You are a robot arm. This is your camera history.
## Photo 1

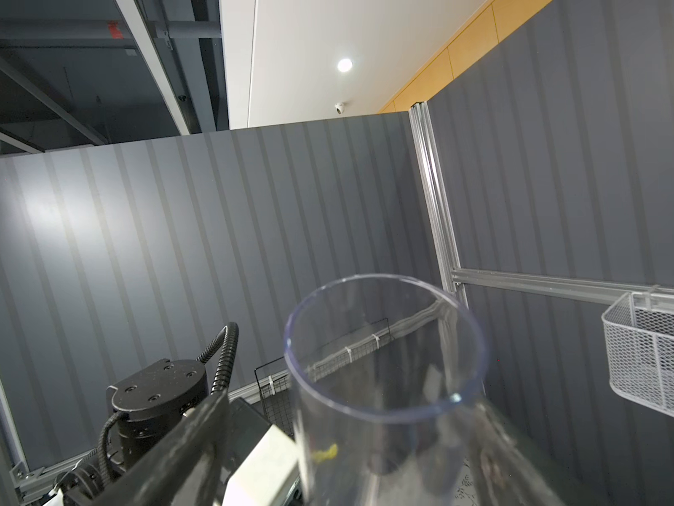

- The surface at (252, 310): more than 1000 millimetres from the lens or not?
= No
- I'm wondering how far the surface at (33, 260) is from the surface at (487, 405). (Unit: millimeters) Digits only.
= 770
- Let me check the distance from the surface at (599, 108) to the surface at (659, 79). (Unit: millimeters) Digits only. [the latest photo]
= 71
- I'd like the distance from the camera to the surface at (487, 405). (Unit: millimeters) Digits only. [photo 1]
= 83
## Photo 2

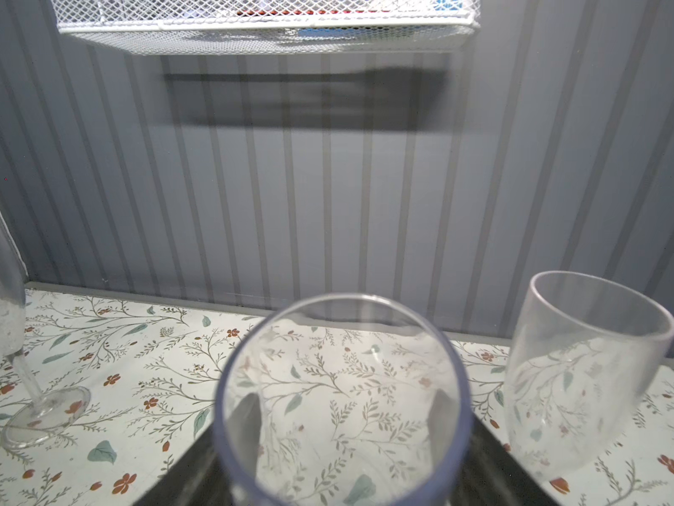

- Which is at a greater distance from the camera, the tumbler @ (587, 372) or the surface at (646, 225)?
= surface at (646, 225)
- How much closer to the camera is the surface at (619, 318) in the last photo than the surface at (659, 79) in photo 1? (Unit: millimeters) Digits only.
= 233
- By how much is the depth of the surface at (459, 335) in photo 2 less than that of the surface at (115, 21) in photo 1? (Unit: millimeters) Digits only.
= 1401
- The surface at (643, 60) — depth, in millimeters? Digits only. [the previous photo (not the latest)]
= 381
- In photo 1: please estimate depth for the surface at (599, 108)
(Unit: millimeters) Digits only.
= 439
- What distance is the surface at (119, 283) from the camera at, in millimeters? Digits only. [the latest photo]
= 576
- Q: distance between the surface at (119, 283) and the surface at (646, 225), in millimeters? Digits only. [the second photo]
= 858
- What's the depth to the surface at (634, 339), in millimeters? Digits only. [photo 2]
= 109
